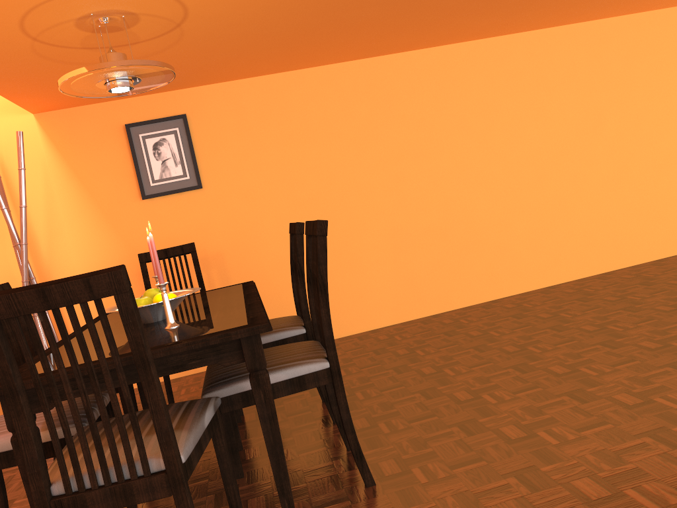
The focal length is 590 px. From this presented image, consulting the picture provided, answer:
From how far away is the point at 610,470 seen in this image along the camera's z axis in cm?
155

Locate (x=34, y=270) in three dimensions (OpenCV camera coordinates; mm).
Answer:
(-1789, 95, 3445)

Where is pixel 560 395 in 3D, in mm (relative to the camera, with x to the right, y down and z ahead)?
(800, 510, 2107)

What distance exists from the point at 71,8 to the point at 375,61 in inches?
81.2

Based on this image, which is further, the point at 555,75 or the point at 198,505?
the point at 555,75

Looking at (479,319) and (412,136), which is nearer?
(479,319)

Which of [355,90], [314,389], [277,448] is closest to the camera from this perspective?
[277,448]

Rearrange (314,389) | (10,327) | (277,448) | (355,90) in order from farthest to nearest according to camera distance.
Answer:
(355,90)
(314,389)
(10,327)
(277,448)

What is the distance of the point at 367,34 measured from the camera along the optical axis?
3211mm

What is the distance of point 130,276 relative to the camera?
3.54 m

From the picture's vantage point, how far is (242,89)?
3.61 m

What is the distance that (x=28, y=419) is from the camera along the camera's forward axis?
1.14 metres

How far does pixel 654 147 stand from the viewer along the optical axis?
4.12m

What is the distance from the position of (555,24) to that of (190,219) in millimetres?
2695

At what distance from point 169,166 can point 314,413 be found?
186cm

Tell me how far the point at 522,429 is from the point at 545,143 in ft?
8.50

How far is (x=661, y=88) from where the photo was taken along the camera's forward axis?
4112mm

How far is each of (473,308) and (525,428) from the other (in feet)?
6.41

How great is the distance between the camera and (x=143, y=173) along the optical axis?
11.5ft

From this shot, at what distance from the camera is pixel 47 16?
2.13m

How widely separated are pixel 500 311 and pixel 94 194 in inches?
100

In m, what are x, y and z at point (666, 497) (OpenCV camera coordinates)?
(0.77, 0.57, 1.38)

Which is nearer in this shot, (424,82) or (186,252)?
(186,252)
